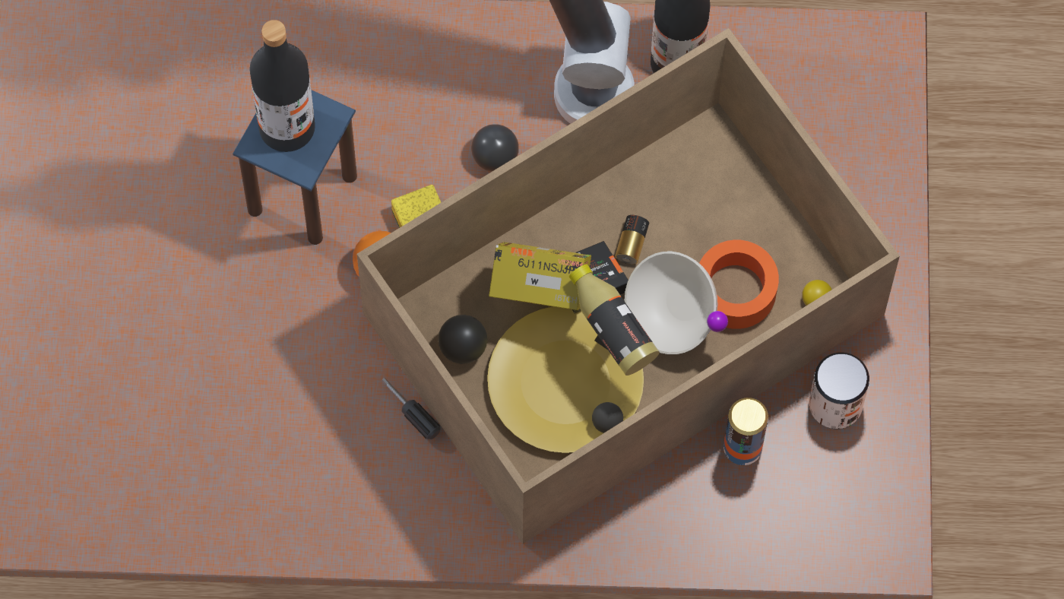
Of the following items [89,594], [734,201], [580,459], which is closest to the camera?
[580,459]

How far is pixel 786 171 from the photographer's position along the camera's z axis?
17.072 ft

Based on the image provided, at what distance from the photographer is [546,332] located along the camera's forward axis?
517.9cm

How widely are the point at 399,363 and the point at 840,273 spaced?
625 mm

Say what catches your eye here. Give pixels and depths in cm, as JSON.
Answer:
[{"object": "can", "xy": [745, 431], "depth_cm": 500.0}]

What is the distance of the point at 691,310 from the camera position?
16.935ft

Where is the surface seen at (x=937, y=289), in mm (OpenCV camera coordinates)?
(654, -17, 6071)

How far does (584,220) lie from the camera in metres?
5.25

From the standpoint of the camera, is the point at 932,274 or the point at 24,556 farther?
the point at 932,274

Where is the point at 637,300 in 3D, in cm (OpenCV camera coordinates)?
(14.5, 0.2, 517.5)

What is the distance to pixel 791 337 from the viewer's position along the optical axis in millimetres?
5016

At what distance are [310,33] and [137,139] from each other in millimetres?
291

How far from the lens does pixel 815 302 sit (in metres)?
4.97

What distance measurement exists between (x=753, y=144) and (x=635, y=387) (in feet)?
1.31

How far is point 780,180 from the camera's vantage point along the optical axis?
5256 millimetres

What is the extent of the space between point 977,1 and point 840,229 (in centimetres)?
123.6

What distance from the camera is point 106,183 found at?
17.286 ft
